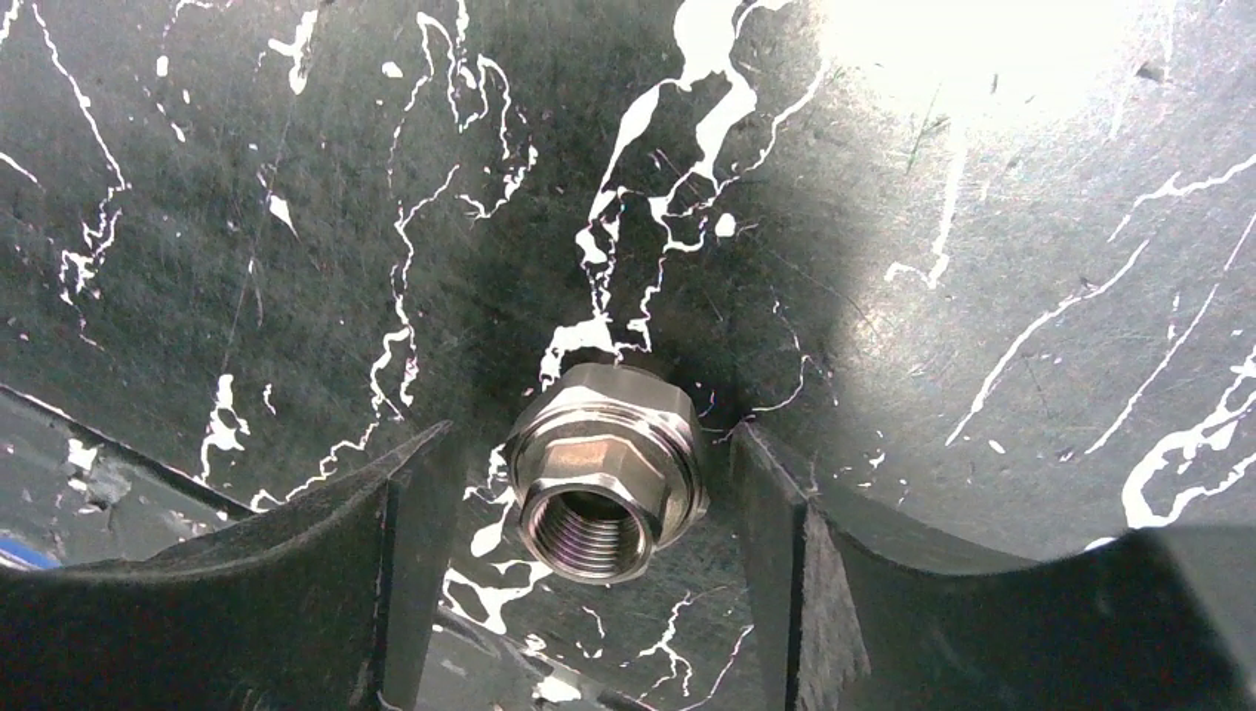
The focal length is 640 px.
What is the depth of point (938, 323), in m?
0.132
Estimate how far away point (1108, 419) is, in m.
0.136
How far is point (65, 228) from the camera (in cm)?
15.3
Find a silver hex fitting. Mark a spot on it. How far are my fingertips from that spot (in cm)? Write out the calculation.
Where the fingertips would meet: at (595, 438), depth ≈ 14.9 cm
Silver hex fitting: at (603, 445), depth ≈ 12.6 cm
Forward = object depth - fingertip depth = 12.6 - 14.9 = -2.3 cm
Right of the fingertips ≈ 0.3 cm
Down from the fingertips ≈ -0.1 cm
Distance = √(forward² + right² + down²) = √((-2.3)² + 0.3² + (-0.1)²) = 2.3 cm
